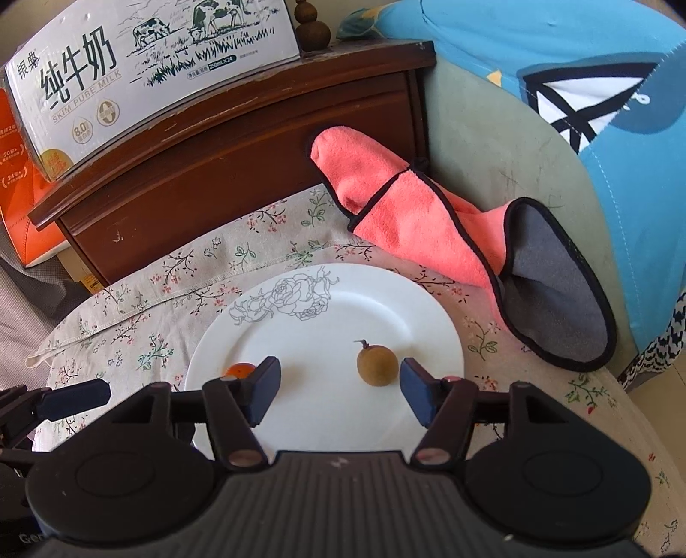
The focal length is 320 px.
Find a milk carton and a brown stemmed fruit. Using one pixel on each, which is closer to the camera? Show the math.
Milk carton: pixel (150, 56), depth: about 22.6 cm
Brown stemmed fruit: pixel (377, 366), depth: about 19.4 cm
Depths: 19.4 < 22.6
Answer: brown stemmed fruit
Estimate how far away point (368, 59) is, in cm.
24.9
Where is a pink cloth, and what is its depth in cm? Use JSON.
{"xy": [411, 214], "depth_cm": 29.3}
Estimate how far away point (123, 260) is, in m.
0.327
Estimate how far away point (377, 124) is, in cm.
31.3
